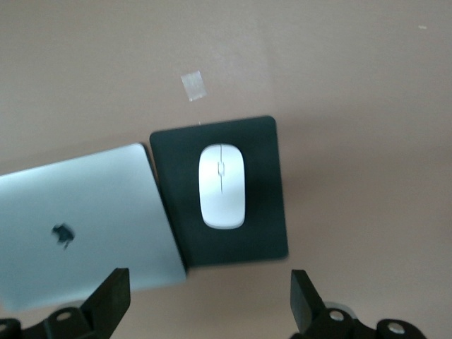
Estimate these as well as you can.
Camera view: the small pale scrap at column 192, row 80 left or right of the gripper?
1: right
2: left
Answer: 2
Tell me how much farther the gripper must advance to line up with the white mouse.
1: 18.5 centimeters
2: 27.3 centimeters
3: 40.2 centimeters
Answer: 1
Sideways, where's the white mouse compared to the fingertips?
Answer: right 0.2 centimeters
How far is the white mouse from the tool's pointing line, up or down, in the wrist camera image?
1: up 5.1 centimeters
2: down 5.1 centimeters
Answer: 1
How far in front of the end effector tip, along its axis, is the small pale scrap at column 192, row 80?
1: 18.0 centimeters
2: 8.8 centimeters
Answer: 1
